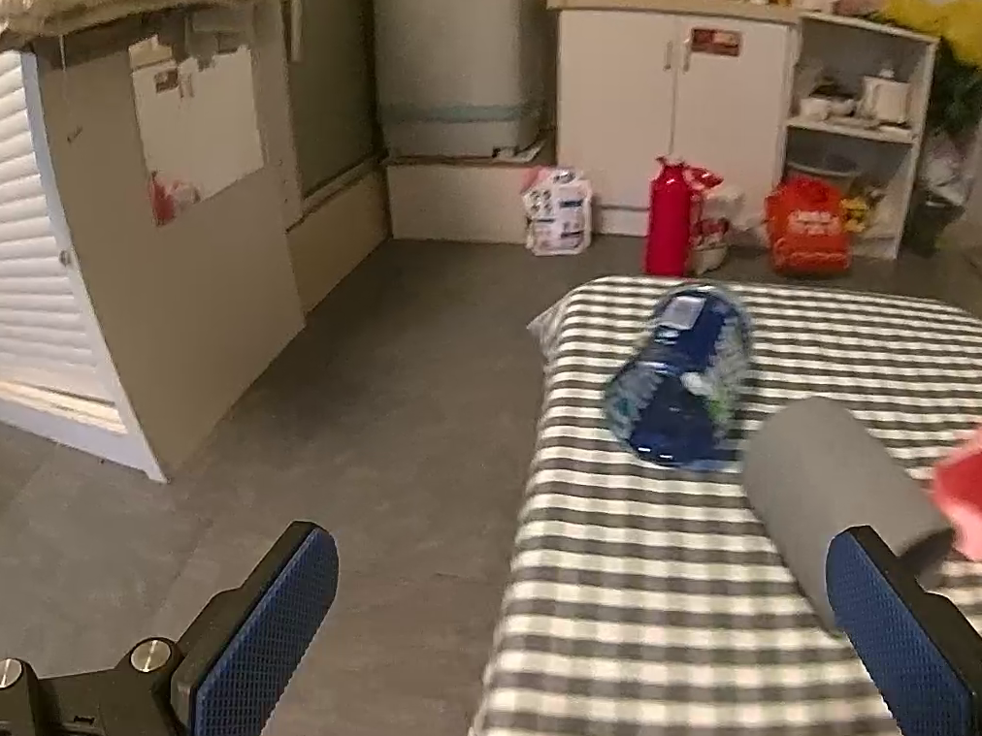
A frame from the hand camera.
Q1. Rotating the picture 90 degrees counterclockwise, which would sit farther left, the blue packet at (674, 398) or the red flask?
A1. the red flask

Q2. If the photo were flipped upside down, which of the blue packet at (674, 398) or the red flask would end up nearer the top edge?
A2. the blue packet

